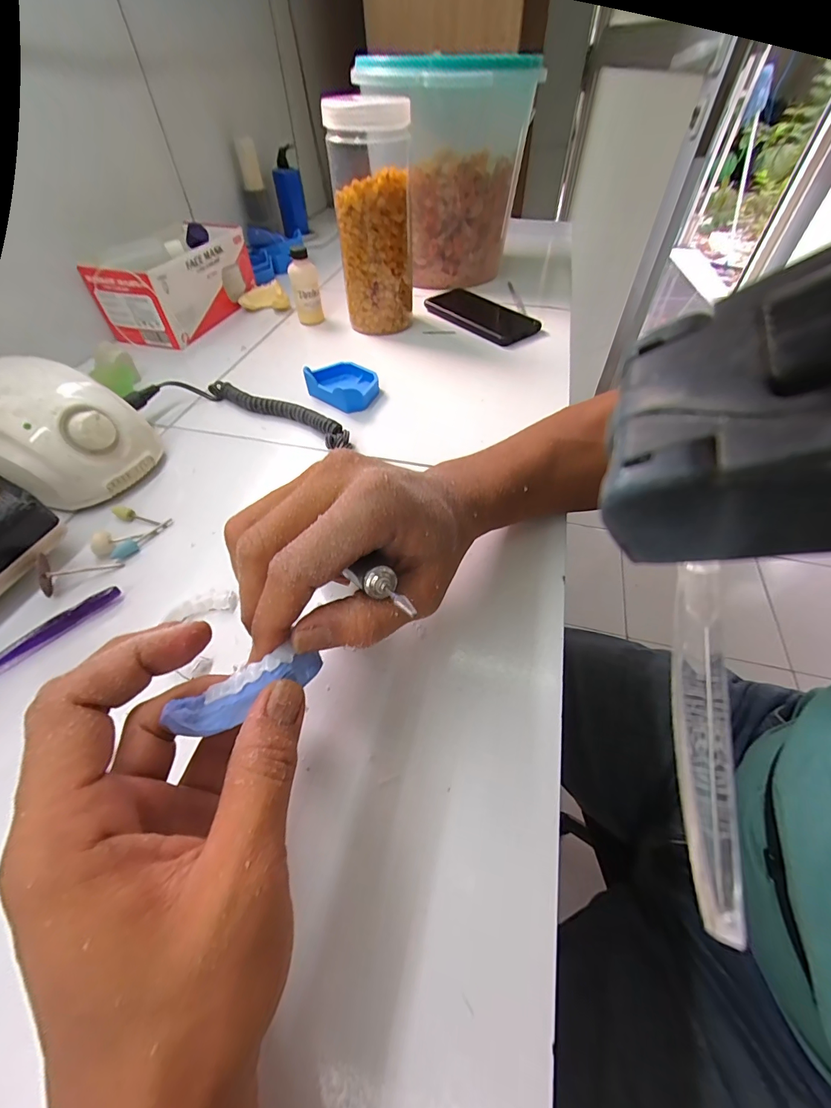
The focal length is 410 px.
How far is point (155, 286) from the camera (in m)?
0.506
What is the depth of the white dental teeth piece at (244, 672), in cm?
17.0
